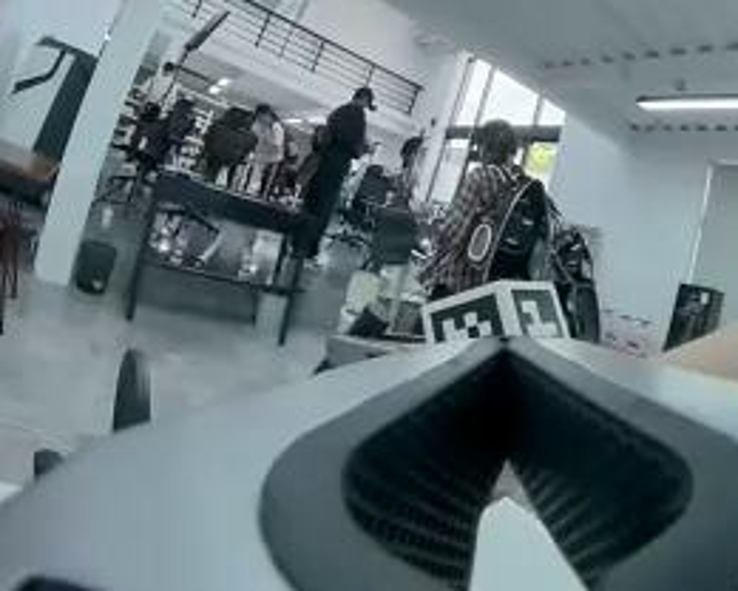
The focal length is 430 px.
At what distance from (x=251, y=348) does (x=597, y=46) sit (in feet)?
11.50

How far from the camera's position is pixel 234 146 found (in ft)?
11.54

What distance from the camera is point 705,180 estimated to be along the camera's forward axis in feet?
11.88

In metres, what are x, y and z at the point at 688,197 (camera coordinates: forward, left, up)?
(3.805, -3.479, 0.866)

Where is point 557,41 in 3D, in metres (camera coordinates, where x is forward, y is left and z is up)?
(2.987, -1.582, 2.156)

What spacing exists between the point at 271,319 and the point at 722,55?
3813 millimetres

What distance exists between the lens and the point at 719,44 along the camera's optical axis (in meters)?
2.00

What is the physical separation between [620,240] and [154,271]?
4.75 m

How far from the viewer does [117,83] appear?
238.1cm

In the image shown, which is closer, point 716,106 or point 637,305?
point 716,106

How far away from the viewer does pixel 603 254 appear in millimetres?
4738

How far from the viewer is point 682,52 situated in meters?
2.33

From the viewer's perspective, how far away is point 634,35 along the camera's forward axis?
2.40 metres

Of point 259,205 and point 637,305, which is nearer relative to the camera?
point 259,205

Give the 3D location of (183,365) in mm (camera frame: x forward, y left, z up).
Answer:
(2340, 945, -382)

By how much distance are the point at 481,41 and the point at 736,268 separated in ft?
12.03

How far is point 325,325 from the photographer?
358.1cm

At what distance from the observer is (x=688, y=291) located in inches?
141.94

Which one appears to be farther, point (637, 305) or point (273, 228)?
point (637, 305)

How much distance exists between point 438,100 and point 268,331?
397.8 cm

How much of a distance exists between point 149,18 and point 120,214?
5.346 feet
